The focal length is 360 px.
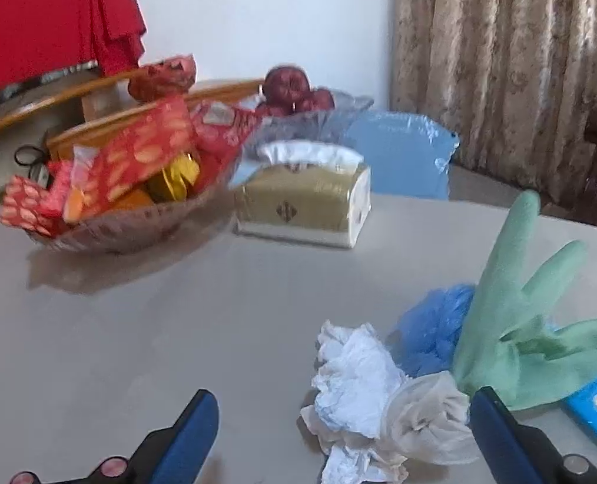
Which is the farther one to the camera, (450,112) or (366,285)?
(450,112)

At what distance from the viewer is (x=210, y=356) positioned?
0.231m

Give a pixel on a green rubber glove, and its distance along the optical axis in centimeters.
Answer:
[521, 316], 15.1 centimeters

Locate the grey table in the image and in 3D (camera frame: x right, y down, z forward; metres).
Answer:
(50, 363), at (-0.205, 0.087, 0.230)

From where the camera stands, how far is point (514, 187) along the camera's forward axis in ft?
5.802

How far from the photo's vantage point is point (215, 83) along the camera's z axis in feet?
4.436

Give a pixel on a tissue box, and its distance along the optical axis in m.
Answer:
(304, 204), 0.325 m

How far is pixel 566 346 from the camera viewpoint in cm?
15.6

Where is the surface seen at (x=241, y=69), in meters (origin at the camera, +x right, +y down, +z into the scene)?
(-0.311, -0.884, 1.683)

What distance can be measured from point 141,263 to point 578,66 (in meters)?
1.997

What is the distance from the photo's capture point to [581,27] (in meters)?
1.137

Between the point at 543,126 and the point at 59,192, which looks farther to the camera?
the point at 543,126

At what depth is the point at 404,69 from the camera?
216.0 centimetres

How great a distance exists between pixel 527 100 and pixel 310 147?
1843mm

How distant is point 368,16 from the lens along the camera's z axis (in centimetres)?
201.2

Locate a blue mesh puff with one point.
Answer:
[436, 322]

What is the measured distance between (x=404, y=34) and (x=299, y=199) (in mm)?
2303

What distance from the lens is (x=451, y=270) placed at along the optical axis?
29.1cm

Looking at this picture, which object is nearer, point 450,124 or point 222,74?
point 222,74

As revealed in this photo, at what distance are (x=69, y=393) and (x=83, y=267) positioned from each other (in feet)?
0.590

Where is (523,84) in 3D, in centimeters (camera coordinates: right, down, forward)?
(116.5, -91.2, 154.6)

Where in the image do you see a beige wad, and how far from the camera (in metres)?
(427, 422), 0.131 metres
